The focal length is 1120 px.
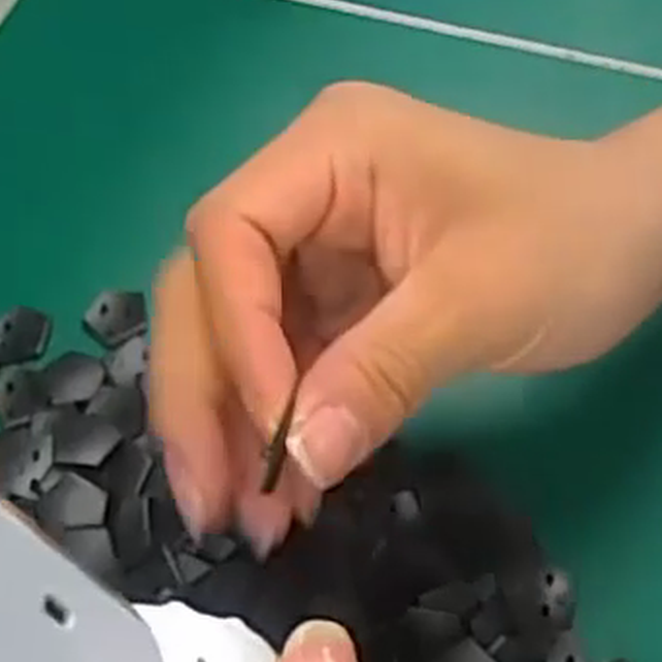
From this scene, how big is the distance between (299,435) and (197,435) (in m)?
0.03

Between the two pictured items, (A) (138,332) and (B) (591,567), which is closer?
(B) (591,567)

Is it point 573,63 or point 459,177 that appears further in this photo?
point 573,63

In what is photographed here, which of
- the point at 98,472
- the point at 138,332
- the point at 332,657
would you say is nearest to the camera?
the point at 332,657

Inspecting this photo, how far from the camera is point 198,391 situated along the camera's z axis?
230mm

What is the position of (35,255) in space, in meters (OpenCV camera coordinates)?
(-0.100, -0.026, 0.376)

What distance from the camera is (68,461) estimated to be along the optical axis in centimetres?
31.0

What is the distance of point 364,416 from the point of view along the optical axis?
0.729 ft

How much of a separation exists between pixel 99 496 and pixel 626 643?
5.45 inches

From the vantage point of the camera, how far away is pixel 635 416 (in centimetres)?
31.7

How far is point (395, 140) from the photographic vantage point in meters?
0.24

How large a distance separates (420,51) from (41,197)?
148mm

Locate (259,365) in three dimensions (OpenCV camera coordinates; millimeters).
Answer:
(-14, 6, 219)

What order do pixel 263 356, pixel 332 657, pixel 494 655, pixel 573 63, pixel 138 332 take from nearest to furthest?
pixel 332 657, pixel 263 356, pixel 494 655, pixel 138 332, pixel 573 63

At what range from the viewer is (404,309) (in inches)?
9.14

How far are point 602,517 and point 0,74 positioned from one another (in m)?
0.25

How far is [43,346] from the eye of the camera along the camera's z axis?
1.108 feet

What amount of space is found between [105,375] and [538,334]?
0.474ft

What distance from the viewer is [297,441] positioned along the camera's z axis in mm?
214

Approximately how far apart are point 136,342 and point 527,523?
0.397 ft

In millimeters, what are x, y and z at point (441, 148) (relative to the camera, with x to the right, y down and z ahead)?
(24, -39, 240)

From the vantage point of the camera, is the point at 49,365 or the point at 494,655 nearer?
the point at 494,655

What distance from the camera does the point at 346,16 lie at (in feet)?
1.36
